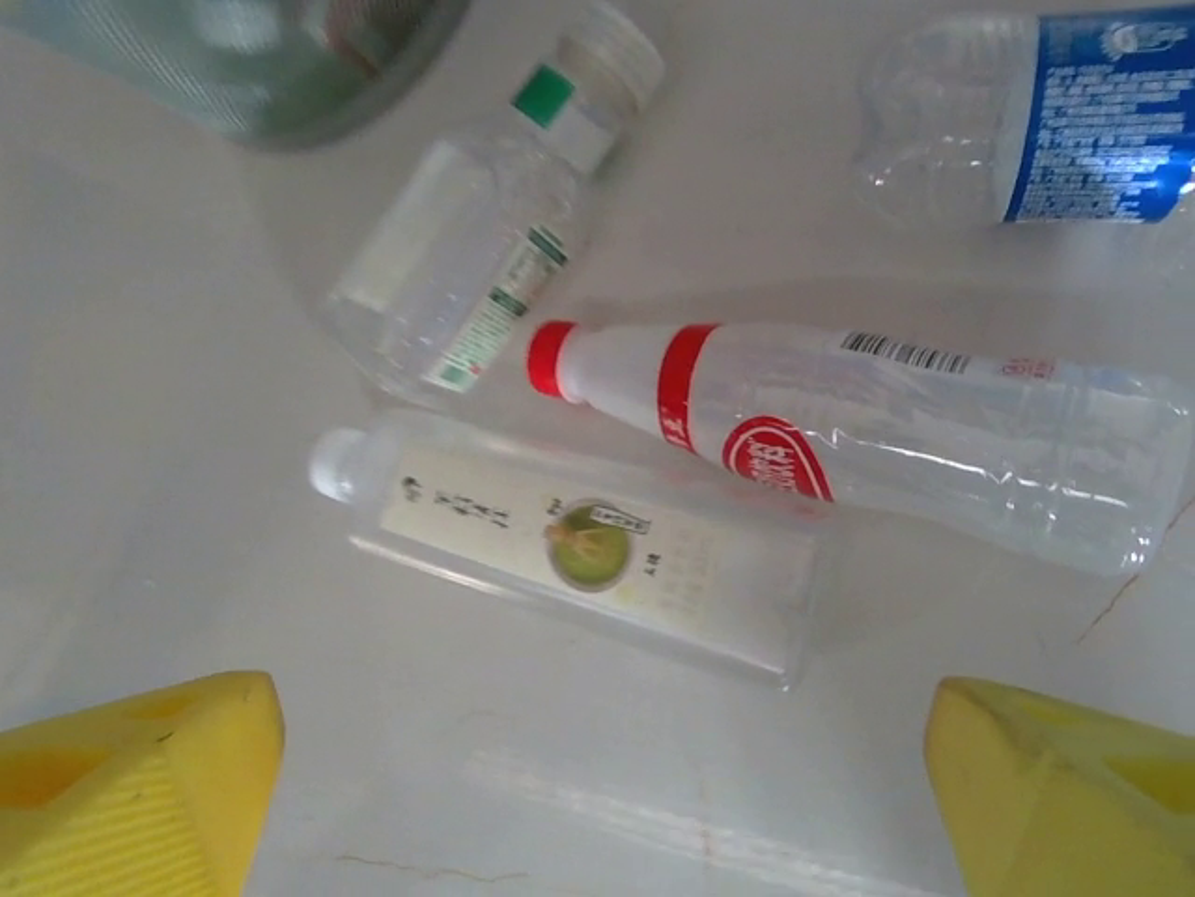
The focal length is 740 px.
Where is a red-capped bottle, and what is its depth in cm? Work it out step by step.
Position in the image: (822, 440)
Edges: (839, 501), (869, 338)
Apparent span = √((869 − 839)² + (501 − 338)²) = 166 px
Real span ≈ 4.9 cm
Depth = focal length × real span / apparent span = 740 × 4.9 / 166 = 21.8 cm
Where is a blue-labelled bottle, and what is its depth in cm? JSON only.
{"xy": [1046, 122], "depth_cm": 19.5}
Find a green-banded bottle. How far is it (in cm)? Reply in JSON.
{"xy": [486, 234], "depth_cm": 27.7}
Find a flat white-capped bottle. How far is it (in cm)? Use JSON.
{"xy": [598, 552], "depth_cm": 23.0}
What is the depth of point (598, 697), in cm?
28.7
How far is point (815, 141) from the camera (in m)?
0.274
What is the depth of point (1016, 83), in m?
0.198
